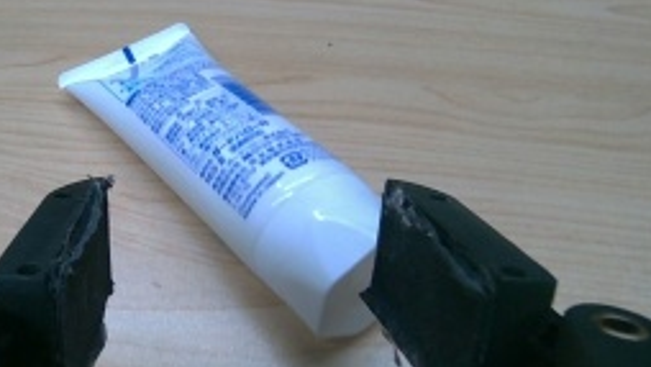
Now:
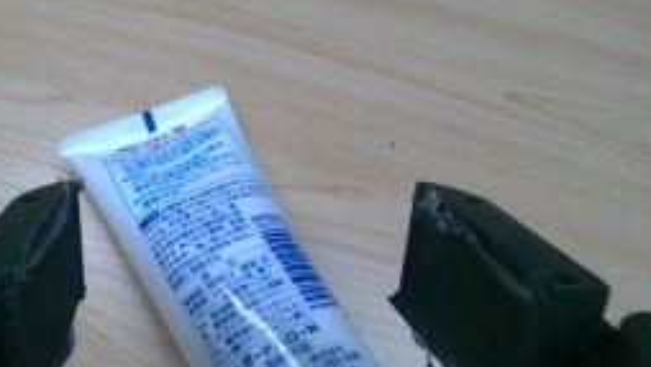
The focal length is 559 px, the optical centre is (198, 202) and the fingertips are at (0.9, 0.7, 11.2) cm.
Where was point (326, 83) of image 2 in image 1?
[271, 14]
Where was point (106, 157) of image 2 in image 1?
[100, 79]
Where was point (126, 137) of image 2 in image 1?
[113, 67]
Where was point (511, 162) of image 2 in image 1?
[428, 41]
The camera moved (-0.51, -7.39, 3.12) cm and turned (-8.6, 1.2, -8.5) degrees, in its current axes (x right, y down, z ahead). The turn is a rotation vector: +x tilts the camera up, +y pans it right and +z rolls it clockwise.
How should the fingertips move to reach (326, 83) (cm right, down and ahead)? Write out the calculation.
Match in image 1: (271, 14)
Lens distortion: small
With the camera's turn undone = (271, 14) rotated by (8.6, -1.2, 8.5) degrees = (298, -71)
Parallax in y = -71 - 83 = -154 px
Pixels from centre = -71 - 202 = -273 px
Depth = (focal length * move down - pixels from centre * move ahead) / parallax = (559 * (-7.39) - (-273) * 3.12) / (-154) = (-4131.01 - (-851.76)) / (-154) = -3279.25 / (-154) = 21.3 cm
Right of the camera = (x - centre x) * depth / focal length = (326 - 198) * 21.3 / 559 = 4.9 cm
Down from the camera = (y - centre y) * depth / focal length = (83 - 202) * 21.3 / 559 = -4.5 cm
From the fingertips = (right, down, depth) - fingertips = (4.9, -4.5, 21.3) - (0.9, 0.7, 11.2) = (4.0, -5.2, 10.1) cm
Between the fingers? no
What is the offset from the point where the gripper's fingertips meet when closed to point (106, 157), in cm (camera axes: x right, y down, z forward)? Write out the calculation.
Match in image 1: (100, 79)
Lens distortion: small
With the camera's turn undone = (100, 79) rotated by (8.6, -1.2, 8.5) degrees = (110, -28)
Parallax in y = -28 - 157 = -185 px
Pixels from centre = -28 - 202 = -230 px
Depth = (focal length * move down - pixels from centre * move ahead) / parallax = (559 * (-7.39) - (-230) * 3.12) / (-185) = (-4131.01 - (-717.6)) / (-185) = -3413.41 / (-185) = 18.5 cm
Right of the camera = (x - centre x) * depth / focal length = (106 - 198) * 18.5 / 559 = -3.0 cm
Down from the camera = (y - centre y) * depth / focal length = (157 - 202) * 18.5 / 559 = -1.5 cm
From the fingertips = (right, down, depth) - fingertips = (-3.0, -1.5, 18.5) - (0.9, 0.7, 11.2) = (-3.9, -2.2, 7.3) cm
Between the fingers? no
